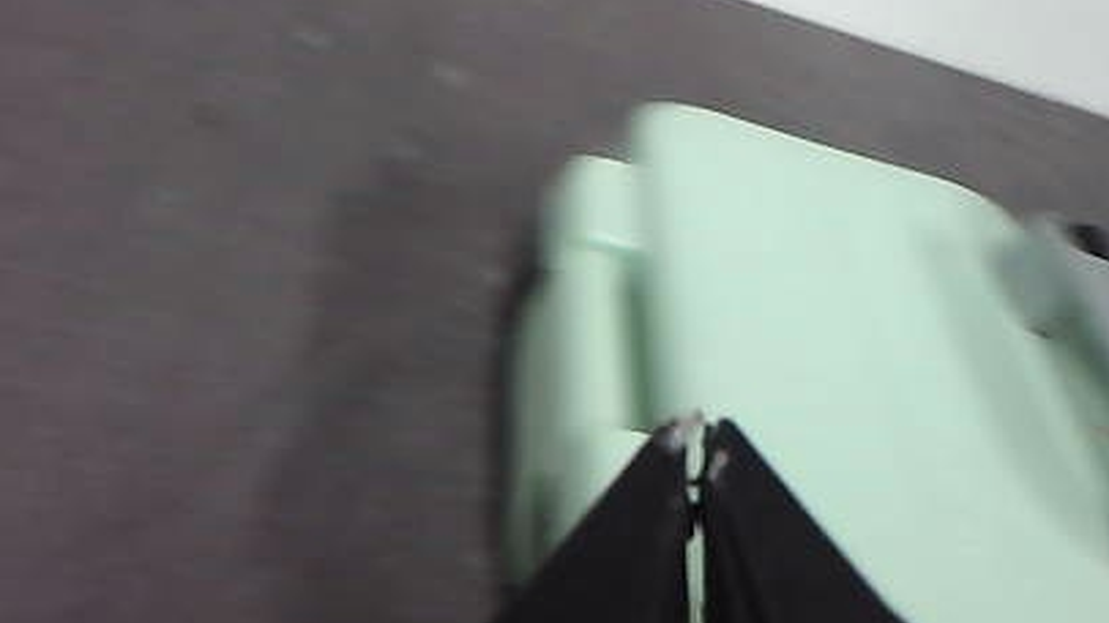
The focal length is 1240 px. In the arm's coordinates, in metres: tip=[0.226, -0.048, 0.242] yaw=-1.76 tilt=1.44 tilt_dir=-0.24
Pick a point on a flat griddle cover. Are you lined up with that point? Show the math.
Flat griddle cover: at (812, 329)
Going straight down, the gripper lands: below the image
Offset right in the image: about 0.083 m
Offset up in the image: about 0.213 m
Image right, in the arm's axes = (cos(yaw), sin(yaw)) = (cos(-1.76), sin(-1.76)) = (-0.188, -0.982)
Image up, in the arm's axes = (-sin(yaw), cos(yaw)) = (0.982, -0.188)
Move = offset right * image right + offset up * image up = 0.083 * (-0.188, -0.982) + 0.213 * (0.982, -0.188) = (0.194, -0.122) m
Target = tip + move = (0.226, -0.048) + (0.194, -0.122) = (0.420, -0.170) m
Length of the move = sqrt(0.194^2 + (-0.122)^2) = 0.229 m
Lined up (within 0.02 m)? 0.229 >= 0.02, so no
